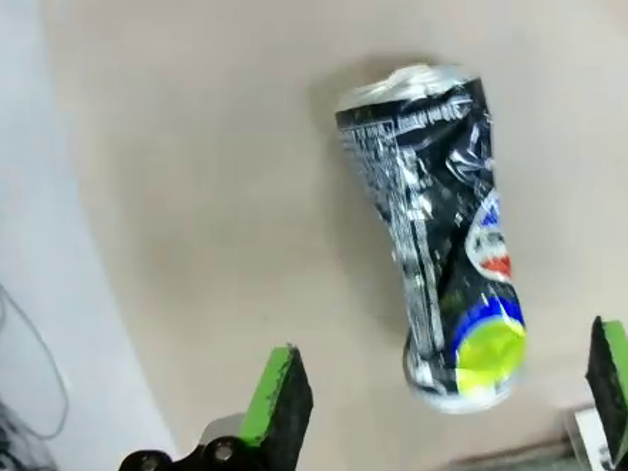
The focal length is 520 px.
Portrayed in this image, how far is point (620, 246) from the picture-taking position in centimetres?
22.7

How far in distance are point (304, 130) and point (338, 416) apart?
0.153 metres

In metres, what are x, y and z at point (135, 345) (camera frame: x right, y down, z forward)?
(-0.095, 0.059, 0.261)

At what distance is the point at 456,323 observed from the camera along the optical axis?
0.189 metres

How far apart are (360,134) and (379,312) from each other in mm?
104

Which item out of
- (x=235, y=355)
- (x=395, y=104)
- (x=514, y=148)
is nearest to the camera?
(x=395, y=104)

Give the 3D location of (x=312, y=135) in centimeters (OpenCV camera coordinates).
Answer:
(-0.1, -4.3, 22.0)

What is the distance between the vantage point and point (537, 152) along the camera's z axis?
0.215 meters

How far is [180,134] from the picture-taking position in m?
0.223

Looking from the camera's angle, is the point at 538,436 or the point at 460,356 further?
the point at 538,436

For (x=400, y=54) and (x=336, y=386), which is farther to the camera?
(x=336, y=386)

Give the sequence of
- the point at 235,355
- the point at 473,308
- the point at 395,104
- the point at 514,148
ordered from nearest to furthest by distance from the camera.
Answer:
the point at 395,104
the point at 473,308
the point at 514,148
the point at 235,355

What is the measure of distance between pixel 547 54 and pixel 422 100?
0.084 metres

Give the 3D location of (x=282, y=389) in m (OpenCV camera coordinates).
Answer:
(-0.008, 0.037, 0.121)

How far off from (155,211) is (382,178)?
11.6 centimetres

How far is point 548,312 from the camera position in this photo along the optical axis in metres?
0.241

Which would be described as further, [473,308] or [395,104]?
[473,308]

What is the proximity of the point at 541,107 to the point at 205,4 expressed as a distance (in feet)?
0.506

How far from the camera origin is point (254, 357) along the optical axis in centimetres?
25.9

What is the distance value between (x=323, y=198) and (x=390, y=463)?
163 millimetres

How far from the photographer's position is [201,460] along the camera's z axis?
98mm

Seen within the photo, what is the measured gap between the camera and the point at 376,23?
0.202 meters

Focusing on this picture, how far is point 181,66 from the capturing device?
0.213 m
